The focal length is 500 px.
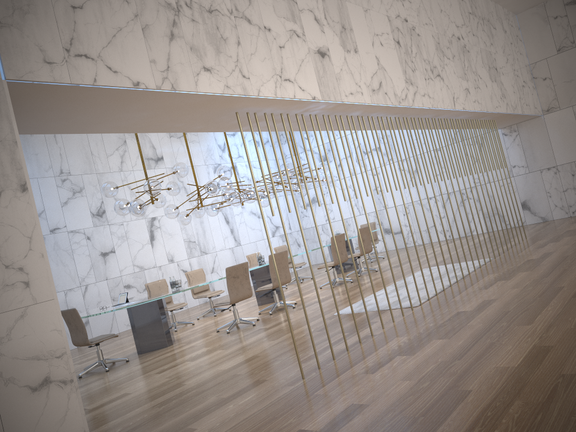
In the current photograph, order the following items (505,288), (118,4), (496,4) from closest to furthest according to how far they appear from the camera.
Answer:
(118,4)
(505,288)
(496,4)

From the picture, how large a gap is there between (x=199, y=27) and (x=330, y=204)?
1244 centimetres

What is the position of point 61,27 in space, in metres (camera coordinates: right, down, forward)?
(-1.40, -1.16, 3.08)

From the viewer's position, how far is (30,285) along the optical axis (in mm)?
2641

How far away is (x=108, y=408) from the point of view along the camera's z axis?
16.6 ft

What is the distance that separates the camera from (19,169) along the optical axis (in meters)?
2.73

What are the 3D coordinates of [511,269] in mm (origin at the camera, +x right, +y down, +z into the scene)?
(3164, 762, 7077)

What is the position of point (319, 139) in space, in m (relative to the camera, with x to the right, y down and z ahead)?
(1.01, -2.48, 16.11)

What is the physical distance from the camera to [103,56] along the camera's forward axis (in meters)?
3.26

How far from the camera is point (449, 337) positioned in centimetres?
455

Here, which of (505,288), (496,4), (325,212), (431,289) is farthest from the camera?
(325,212)

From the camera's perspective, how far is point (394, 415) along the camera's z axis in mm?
3163

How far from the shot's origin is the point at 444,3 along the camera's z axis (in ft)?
27.4

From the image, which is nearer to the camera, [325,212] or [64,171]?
[64,171]

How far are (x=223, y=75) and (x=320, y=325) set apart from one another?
3.72m

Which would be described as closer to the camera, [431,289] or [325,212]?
[431,289]

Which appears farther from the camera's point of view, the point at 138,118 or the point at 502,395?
the point at 138,118

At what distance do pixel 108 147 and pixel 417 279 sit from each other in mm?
8097

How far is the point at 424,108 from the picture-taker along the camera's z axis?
697 cm

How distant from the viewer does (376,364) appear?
14.1 ft

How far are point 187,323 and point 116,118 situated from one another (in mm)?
6414

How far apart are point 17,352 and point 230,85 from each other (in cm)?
253

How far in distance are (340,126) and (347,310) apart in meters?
2.57
